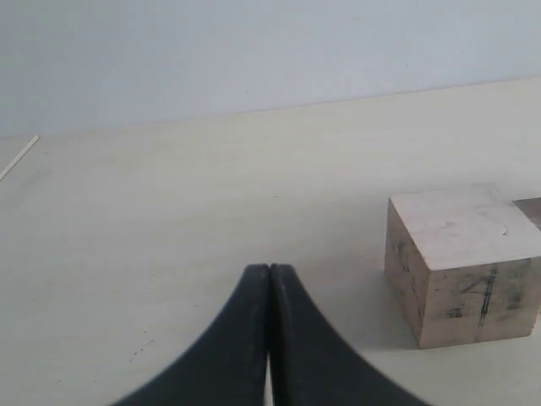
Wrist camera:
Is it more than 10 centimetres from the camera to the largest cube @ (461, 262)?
Yes

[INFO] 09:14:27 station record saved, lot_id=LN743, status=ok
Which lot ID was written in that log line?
The lot ID in the log line is LN743.

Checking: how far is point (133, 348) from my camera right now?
32.4 centimetres

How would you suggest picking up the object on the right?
Grip it firmly by opposite sides.

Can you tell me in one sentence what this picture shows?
A pale, mostly bare surface with a worn, block-like object on the right and a dark pointed shape at the bottom.

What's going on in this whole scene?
A mostly empty, light-coloured surface stretches back to a plain pale background. A boxy object with a pinkish-white top and stained brownish sides sits on the right, with part of something brown just behind it at the edge of the photo. A dark, pointed shape rises from the bottom, and a thin pale strip is visible at the far left.

